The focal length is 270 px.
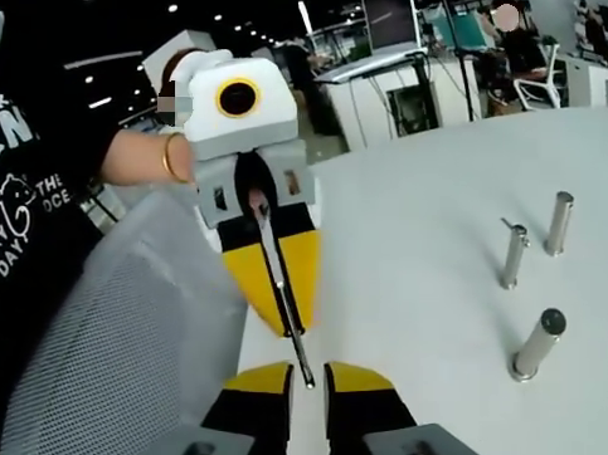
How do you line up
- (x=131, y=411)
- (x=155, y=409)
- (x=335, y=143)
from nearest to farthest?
(x=131, y=411), (x=155, y=409), (x=335, y=143)

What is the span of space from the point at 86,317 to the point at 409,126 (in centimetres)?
264.5

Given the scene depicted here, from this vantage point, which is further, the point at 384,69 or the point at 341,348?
the point at 384,69

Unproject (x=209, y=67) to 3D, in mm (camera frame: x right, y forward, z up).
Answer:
(-59, 141, 104)

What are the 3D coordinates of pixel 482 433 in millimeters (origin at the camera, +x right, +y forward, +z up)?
(121, 105, -132)

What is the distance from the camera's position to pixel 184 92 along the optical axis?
6.14 inches

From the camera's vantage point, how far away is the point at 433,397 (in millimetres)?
144

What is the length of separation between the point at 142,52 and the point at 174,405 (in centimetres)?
502.4

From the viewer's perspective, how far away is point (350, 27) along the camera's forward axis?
3.494 metres

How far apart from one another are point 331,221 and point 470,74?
2.013 metres

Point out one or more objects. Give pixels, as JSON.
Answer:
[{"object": "thin cotter pin", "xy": [300, 353]}]

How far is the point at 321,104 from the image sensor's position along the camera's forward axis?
3179 millimetres

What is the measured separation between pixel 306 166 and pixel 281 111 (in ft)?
0.132

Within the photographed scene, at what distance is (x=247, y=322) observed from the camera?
0.885 feet

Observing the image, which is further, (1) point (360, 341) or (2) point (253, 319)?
(2) point (253, 319)

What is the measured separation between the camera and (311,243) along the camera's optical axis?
0.131m

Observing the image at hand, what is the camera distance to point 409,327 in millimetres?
200

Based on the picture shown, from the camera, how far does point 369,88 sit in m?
1.687
